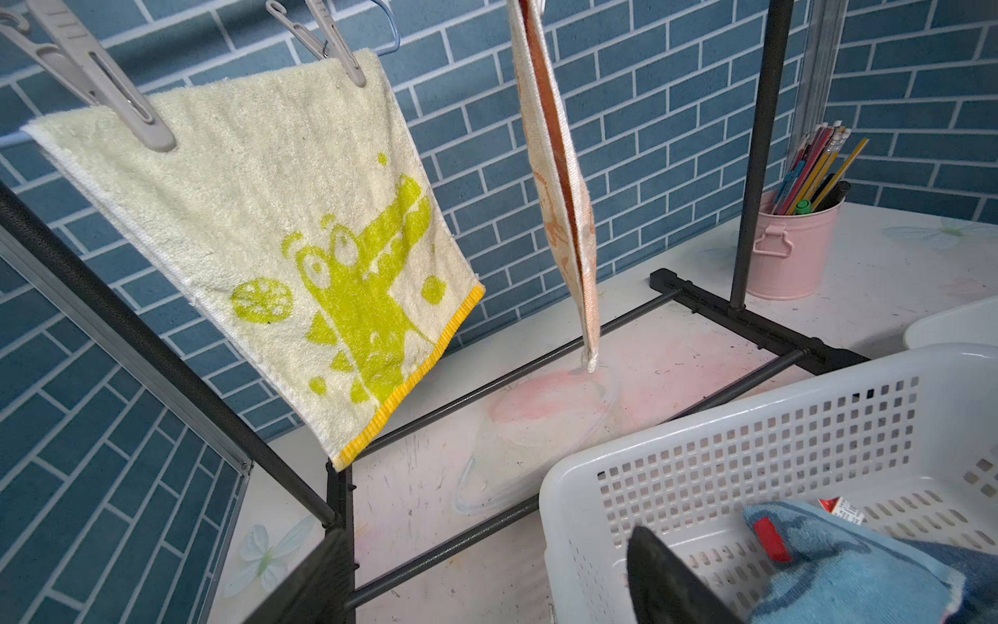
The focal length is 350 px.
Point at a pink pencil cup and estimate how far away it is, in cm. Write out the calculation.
Location: (795, 248)
Endpoints: (784, 300), (798, 215)
Size in pixels = √((798 - 784)² + (300 - 215)²) = 86 px
Physical size ≈ 10.9 cm
Depth = focal length · physical size / size in pixels = 350 · 10.9 / 86 = 44.4 cm
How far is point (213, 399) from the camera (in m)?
0.320
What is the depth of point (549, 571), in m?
0.218
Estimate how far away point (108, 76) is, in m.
0.159
